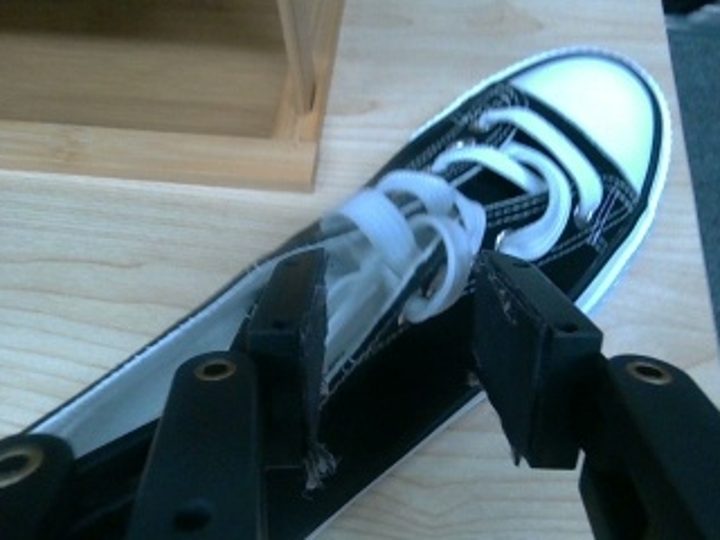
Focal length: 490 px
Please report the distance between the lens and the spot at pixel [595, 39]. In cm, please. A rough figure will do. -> About 25 centimeters.
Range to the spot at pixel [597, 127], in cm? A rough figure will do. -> About 21 centimeters.
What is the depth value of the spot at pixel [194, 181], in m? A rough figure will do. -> About 0.21 meters.
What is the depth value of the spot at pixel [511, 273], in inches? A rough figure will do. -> About 4 inches.
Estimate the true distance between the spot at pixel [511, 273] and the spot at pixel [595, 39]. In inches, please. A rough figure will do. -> About 8 inches.
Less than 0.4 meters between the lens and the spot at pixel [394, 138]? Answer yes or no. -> Yes.
